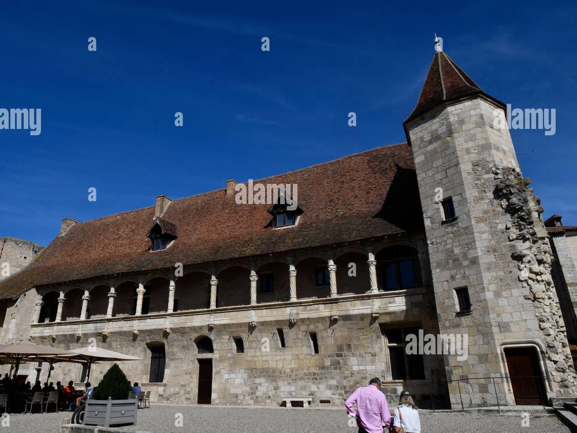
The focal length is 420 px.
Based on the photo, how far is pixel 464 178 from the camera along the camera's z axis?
15.6 metres

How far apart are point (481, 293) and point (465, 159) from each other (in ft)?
16.6

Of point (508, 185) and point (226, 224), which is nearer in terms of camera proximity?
point (508, 185)

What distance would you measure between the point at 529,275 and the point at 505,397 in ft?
12.5

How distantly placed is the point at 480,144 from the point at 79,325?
21.6 metres

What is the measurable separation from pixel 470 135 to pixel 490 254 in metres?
4.80

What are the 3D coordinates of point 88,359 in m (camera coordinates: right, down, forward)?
(-7.49, 5.33, 15.13)

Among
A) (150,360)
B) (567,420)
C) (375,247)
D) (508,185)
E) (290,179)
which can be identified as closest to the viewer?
(567,420)

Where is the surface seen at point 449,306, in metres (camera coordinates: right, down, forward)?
(5.48, 3.07, 14.53)

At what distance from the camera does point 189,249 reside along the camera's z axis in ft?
71.0

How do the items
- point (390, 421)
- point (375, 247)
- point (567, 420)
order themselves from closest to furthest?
point (390, 421) < point (567, 420) < point (375, 247)

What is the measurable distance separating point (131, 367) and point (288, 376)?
8642mm

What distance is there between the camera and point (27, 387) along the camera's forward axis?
15.6 m

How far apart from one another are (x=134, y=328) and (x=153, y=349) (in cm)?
147

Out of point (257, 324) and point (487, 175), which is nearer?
point (487, 175)

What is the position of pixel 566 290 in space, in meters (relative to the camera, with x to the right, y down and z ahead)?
(16.04, 4.29, 24.98)

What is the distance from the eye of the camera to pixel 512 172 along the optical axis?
1521 cm

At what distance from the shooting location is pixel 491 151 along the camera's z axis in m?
15.7

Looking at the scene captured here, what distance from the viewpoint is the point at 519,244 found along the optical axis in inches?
547

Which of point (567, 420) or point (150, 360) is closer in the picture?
point (567, 420)

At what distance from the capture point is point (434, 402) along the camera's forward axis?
49.0 ft

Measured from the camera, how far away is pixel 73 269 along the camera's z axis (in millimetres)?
24462

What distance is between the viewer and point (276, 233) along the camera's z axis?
19.9 meters
